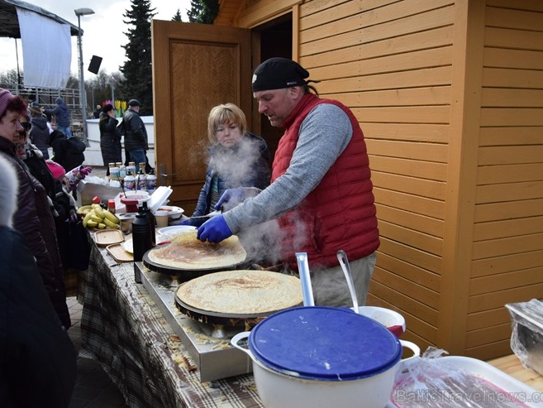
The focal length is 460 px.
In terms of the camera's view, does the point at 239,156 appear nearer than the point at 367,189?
No

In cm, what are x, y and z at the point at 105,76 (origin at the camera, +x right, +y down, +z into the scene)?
(-1801, -1380, 4965)

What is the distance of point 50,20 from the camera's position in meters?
27.3

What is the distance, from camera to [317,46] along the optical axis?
424 centimetres

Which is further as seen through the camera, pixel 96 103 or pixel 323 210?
pixel 96 103

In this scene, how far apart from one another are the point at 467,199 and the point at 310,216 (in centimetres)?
126

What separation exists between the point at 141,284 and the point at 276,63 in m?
1.34

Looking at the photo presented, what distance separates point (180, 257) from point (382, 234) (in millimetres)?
1998

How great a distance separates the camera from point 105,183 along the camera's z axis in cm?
474

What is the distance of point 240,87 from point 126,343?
3771 mm

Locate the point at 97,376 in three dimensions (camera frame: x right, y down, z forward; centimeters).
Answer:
(-147, 145, 385)

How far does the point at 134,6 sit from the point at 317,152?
43.3 metres

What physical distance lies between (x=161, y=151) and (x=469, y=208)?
3588 mm

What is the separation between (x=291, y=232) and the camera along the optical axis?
2259 millimetres

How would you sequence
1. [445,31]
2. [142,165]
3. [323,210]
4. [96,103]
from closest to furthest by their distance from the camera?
1. [323,210]
2. [445,31]
3. [142,165]
4. [96,103]

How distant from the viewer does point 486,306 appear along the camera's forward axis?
3.14 meters

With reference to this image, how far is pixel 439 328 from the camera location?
3.11 m

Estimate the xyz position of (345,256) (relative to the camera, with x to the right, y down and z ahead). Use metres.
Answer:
(0.28, 0.20, 1.70)

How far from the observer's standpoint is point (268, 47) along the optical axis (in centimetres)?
652

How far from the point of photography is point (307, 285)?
4.94 feet

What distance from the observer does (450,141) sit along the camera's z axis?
9.54ft

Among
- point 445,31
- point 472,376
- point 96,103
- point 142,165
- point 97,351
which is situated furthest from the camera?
point 96,103

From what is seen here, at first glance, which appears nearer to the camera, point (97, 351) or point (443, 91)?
point (443, 91)
